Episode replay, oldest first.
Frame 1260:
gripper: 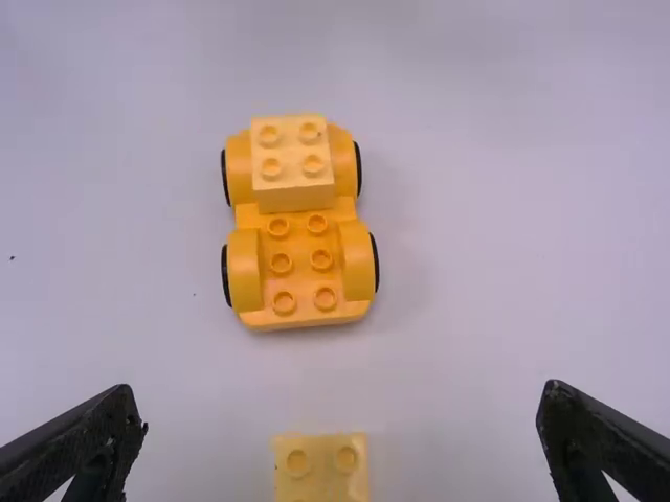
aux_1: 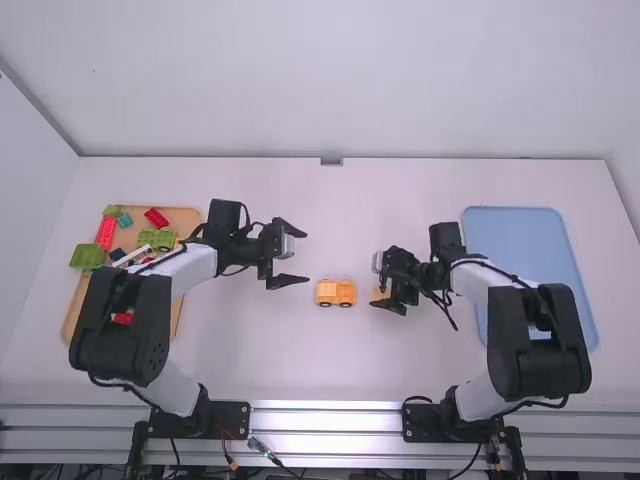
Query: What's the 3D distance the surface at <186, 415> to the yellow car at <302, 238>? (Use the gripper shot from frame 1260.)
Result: 8.3cm
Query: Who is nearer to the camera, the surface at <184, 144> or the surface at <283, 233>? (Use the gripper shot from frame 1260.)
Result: the surface at <283, 233>
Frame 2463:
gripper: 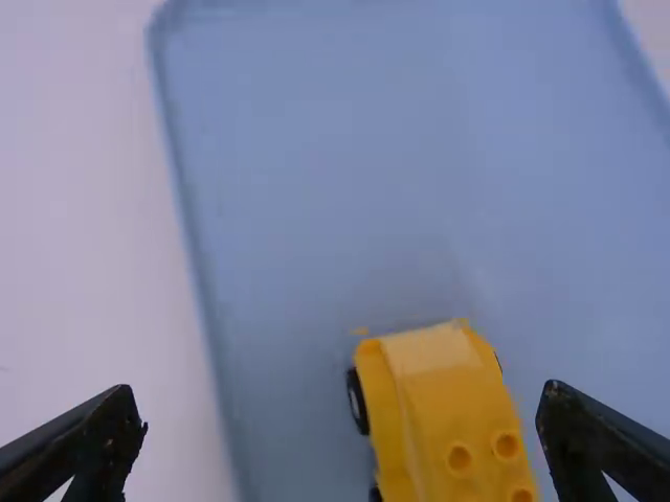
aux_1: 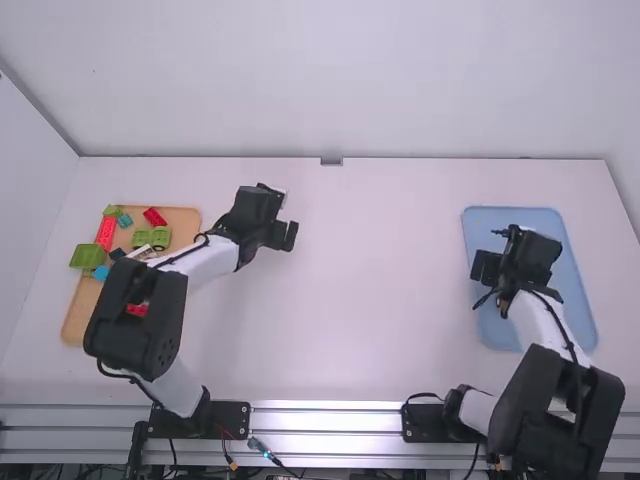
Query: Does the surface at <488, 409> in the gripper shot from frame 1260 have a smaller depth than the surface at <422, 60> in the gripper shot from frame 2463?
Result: yes
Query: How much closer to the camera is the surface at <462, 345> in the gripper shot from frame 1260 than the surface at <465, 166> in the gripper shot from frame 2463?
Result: 4.1cm
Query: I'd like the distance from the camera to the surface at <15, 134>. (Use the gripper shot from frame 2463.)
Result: 20.3cm
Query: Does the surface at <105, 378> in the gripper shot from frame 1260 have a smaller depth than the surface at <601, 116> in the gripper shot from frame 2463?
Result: yes
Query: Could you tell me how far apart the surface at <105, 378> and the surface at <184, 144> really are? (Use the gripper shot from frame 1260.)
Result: 11.8cm
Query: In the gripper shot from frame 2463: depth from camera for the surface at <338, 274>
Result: 19.7cm
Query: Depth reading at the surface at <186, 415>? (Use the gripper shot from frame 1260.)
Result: 15.9cm
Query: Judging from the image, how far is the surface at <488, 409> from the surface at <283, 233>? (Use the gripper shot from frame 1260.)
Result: 11.0cm
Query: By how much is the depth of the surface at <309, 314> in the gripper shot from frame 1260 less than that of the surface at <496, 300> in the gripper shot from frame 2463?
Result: 4.3cm
